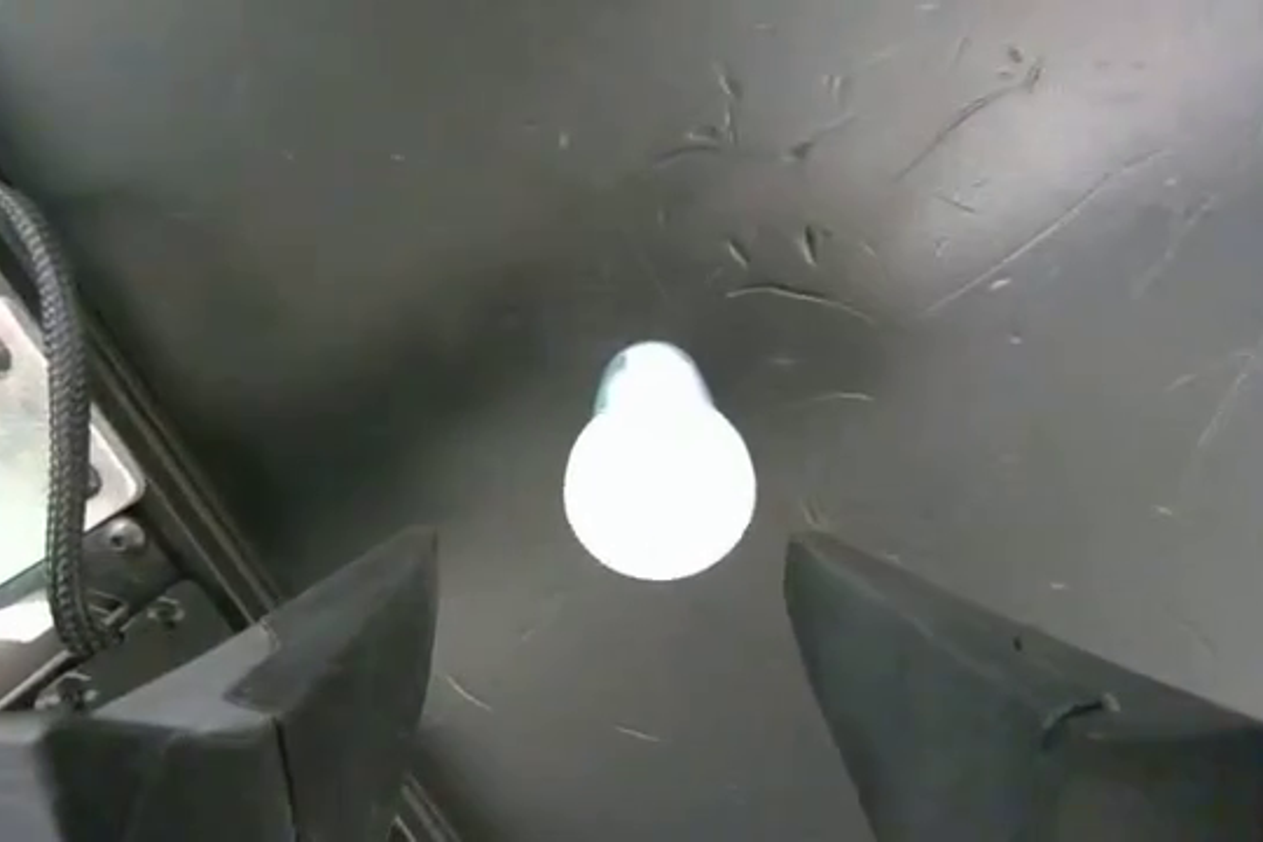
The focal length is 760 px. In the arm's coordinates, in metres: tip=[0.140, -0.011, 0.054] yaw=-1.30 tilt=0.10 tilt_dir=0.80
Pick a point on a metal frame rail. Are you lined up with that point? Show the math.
Metal frame rail: pixel (190, 515)
Where the gripper would land: (605, 400)
Gap right in the picture ≈ -0.113 m
Gap up in the picture ≈ -0.028 m
Picture right, in the arm's axes = (cos(yaw), sin(yaw)) = (cos(-1.30), sin(-1.30)) = (0.267, -0.964)
Picture up, in the arm's axes = (-sin(yaw), cos(yaw)) = (0.964, 0.267)
Move = gap right * picture right + gap up * picture up = -0.113 * (0.267, -0.964) + (-0.028) * (0.964, 0.267) = (-0.057, 0.101) m
Goal = tip + move = (0.140, -0.011) + (-0.057, 0.101) = (0.083, 0.090) m
Distance to move = sqrt((-0.057)^2 + 0.101^2) = 0.116 m
Lined up (within 0.02 m)? 0.116 >= 0.02, so no
